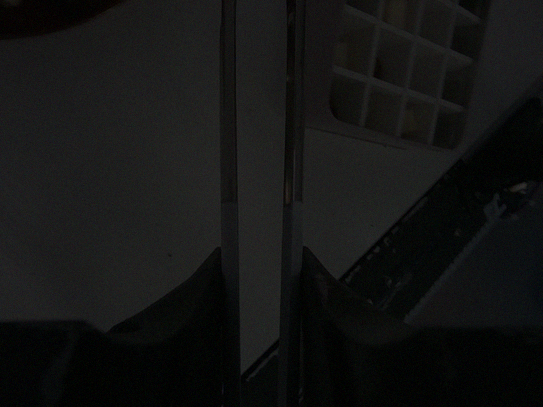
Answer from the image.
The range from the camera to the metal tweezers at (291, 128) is 113 mm.
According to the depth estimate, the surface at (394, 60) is 336 mm from the camera.
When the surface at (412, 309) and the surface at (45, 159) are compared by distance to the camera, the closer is the surface at (45, 159).
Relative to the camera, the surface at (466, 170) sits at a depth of 468 mm.
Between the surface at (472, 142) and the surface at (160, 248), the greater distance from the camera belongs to the surface at (472, 142).
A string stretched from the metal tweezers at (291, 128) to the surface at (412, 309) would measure 425 mm.
